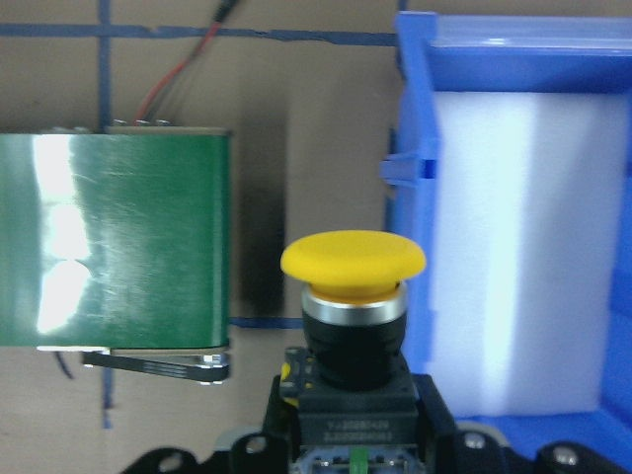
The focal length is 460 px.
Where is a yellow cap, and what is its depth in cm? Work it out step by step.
Pixel: (348, 266)
Opposite edges: (281, 266), (424, 266)
Apparent span = 424 - 281 = 143 px
Real span ≈ 4.3 cm
Depth = focal length * real span / apparent span = 460 * 4.3 / 143 = 13.8 cm
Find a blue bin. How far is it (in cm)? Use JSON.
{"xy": [450, 53], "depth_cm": 31.0}
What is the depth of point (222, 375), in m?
0.330
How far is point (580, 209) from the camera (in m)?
0.367
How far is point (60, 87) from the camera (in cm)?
36.8
